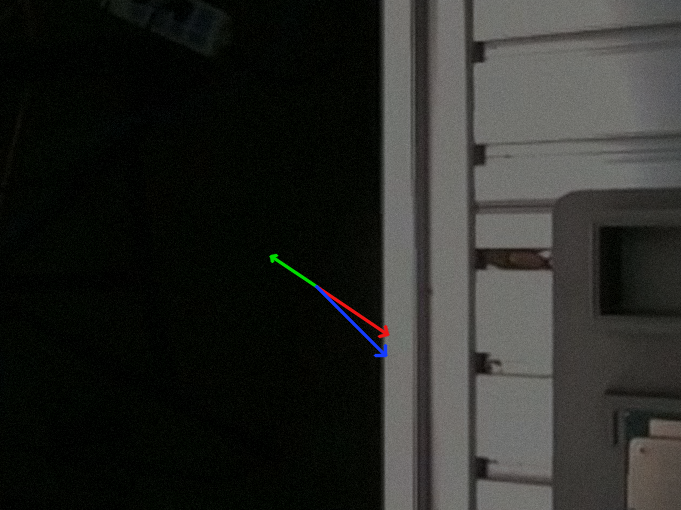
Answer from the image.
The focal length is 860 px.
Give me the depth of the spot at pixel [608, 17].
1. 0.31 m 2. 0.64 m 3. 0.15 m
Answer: 1
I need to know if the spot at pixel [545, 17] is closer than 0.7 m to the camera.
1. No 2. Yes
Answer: 2
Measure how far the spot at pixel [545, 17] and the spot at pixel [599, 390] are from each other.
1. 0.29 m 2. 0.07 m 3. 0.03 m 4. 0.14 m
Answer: 4
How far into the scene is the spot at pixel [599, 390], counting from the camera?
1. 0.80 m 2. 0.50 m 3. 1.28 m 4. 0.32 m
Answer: 4
